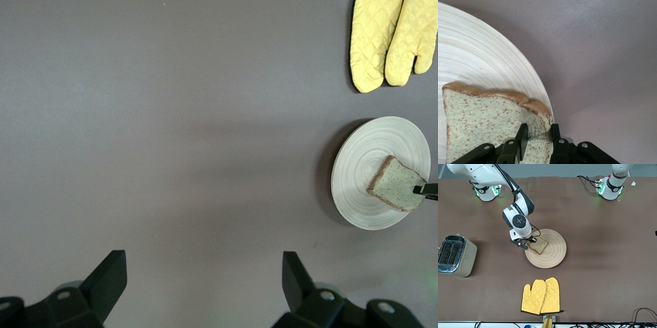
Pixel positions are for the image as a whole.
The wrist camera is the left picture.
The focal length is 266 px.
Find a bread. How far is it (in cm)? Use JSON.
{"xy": [397, 184], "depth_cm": 71.9}
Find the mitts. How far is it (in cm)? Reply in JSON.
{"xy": [390, 41], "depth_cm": 63.9}
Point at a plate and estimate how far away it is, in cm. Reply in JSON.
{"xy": [352, 179], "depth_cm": 69.8}
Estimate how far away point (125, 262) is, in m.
0.15
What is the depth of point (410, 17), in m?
0.62
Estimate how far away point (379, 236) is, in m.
0.77
